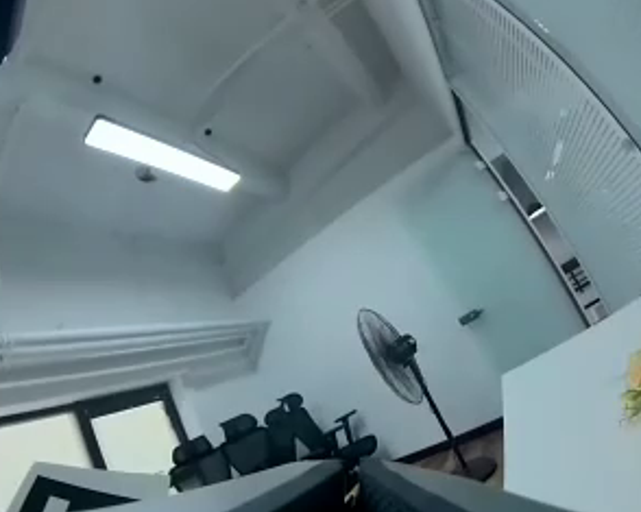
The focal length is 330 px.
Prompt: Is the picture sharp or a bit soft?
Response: A bit soft and grainy

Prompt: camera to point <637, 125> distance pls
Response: Roughly 0.56 meters.

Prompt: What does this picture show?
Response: It is a tilted view of an office-like room with pale walls, a lit ceiling panel, dark chairs, and glass panels on one side.

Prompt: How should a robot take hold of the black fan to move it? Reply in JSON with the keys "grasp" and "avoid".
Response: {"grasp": "the upright pole, keeping it steady and vertical", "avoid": "the round cage and blades"}

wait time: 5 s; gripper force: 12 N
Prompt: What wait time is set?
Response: The wait time is set to 5 s.

